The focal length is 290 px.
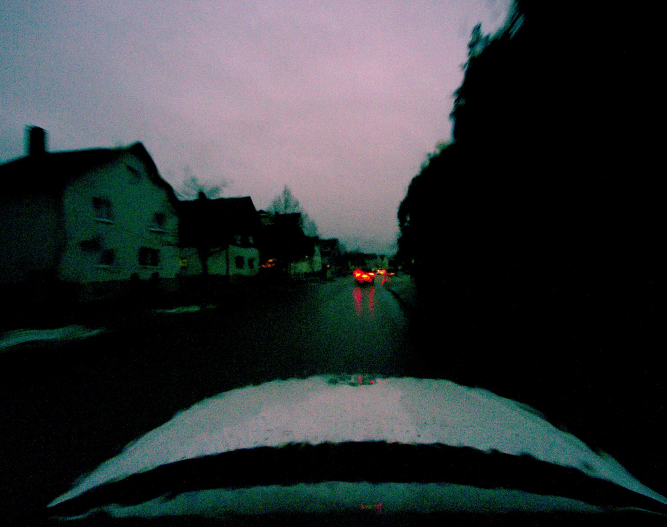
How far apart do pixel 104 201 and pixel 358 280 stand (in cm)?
1892

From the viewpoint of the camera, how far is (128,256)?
19.2m

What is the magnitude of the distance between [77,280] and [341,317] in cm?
1553

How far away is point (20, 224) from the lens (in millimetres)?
16098

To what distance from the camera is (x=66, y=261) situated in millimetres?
15593

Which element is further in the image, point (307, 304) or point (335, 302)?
point (335, 302)

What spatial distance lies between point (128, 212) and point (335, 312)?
671 inches

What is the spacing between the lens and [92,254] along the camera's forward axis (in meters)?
16.9

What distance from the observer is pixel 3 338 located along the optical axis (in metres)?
6.20

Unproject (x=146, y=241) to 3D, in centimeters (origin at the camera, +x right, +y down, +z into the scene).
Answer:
(-1293, -151, 2070)

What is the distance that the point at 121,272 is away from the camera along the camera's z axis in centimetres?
1862

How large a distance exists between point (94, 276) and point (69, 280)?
1.29 metres

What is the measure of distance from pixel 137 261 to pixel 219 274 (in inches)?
394

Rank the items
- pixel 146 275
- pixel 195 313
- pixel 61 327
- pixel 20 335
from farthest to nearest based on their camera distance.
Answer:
pixel 146 275, pixel 195 313, pixel 61 327, pixel 20 335

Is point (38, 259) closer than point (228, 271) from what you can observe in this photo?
Yes

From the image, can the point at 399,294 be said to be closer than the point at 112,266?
Yes

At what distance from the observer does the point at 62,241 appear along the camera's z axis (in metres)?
15.6

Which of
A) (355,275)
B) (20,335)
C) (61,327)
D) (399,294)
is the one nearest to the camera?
(20,335)

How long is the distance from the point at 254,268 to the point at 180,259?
14.3 m

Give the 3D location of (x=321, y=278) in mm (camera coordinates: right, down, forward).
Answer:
(-1751, 2406, 44629)

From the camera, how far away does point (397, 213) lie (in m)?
18.8

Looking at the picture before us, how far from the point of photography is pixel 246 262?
3543 cm

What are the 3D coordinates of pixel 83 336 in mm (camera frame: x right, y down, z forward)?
(-5596, 1630, 6754)
